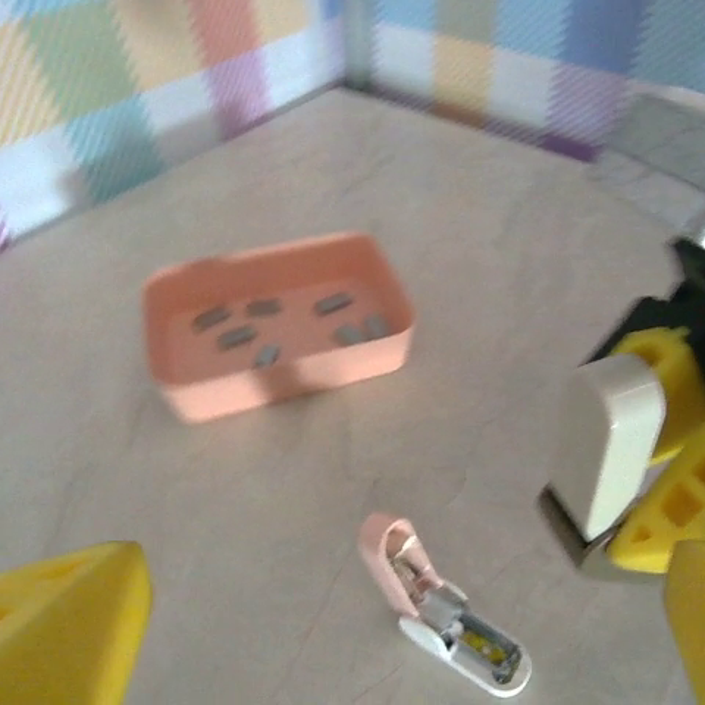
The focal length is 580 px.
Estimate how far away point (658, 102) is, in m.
0.125
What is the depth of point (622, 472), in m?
0.153
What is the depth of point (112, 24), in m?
0.539
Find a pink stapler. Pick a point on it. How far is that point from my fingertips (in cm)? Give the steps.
Where the fingertips would meet: at (407, 572), depth: about 9.3 cm
Pink stapler: at (435, 617), depth: about 28.3 cm
Forward = object depth - fingertip depth = 28.3 - 9.3 = 19.0 cm
Right of the fingertips: about 1.5 cm
Down from the fingertips: about 9.4 cm
Straight-line distance = sqrt(forward^2 + right^2 + down^2) = sqrt(19.0^2 + 1.5^2 + 9.4^2) = 21.3 cm
